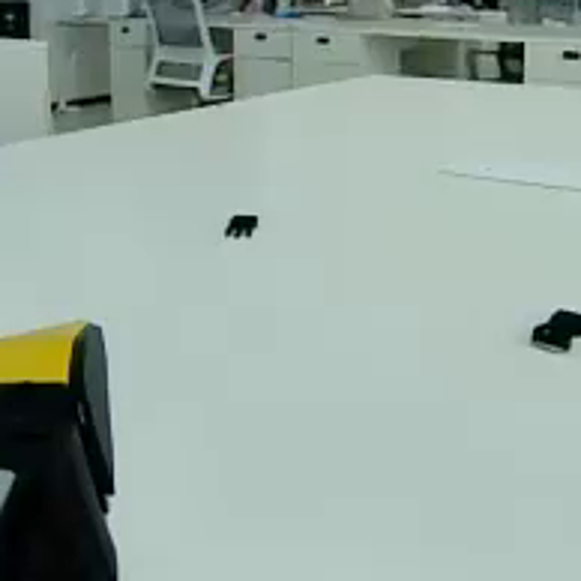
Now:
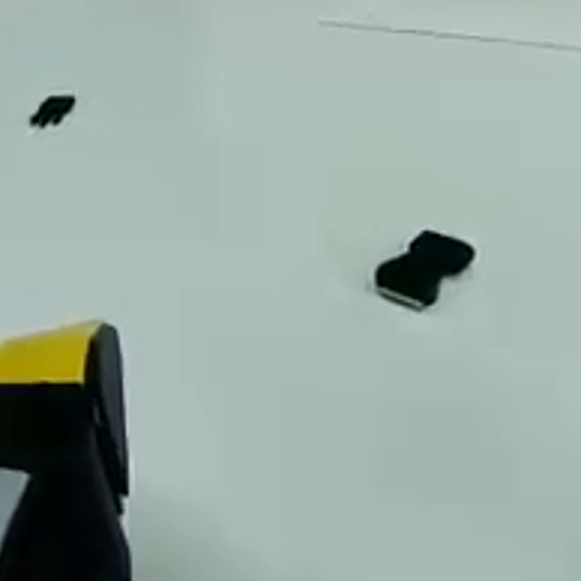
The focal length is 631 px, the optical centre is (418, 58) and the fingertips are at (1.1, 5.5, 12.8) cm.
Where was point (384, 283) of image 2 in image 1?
[537, 338]
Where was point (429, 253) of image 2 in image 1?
[563, 322]
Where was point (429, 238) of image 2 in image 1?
[562, 314]
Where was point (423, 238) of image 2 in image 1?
[558, 314]
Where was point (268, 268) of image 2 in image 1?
[447, 334]
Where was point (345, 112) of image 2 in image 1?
[477, 239]
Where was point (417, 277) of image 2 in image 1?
[557, 335]
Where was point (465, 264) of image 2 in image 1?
out of view
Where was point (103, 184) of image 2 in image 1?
[303, 282]
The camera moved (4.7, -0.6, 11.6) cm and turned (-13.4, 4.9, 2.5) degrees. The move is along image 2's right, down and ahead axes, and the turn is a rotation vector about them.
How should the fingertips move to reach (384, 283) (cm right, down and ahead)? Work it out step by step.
Same point in image 1: (537, 338)
Lens distortion: too large to triangulate
Depth ~ 19.0 cm
Right of the camera ~ -1.1 cm
Down from the camera ~ 7.1 cm
From the fingertips = (right, down, depth) - fingertips = (-1.1, 7.1, 19.0) - (1.1, 5.5, 12.8) = (-2.2, 1.6, 6.2) cm
Is that point where the fingertips would close? no
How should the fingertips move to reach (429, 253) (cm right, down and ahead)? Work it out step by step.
Same point in image 1: (563, 322)
Lens distortion: too large to triangulate
Depth ~ 20.3 cm
Right of the camera ~ 0.4 cm
Down from the camera ~ 6.5 cm
From the fingertips = (right, down, depth) - fingertips = (0.4, 6.5, 20.3) - (1.1, 5.5, 12.8) = (-0.7, 1.0, 7.5) cm
Is that point where the fingertips would close? no
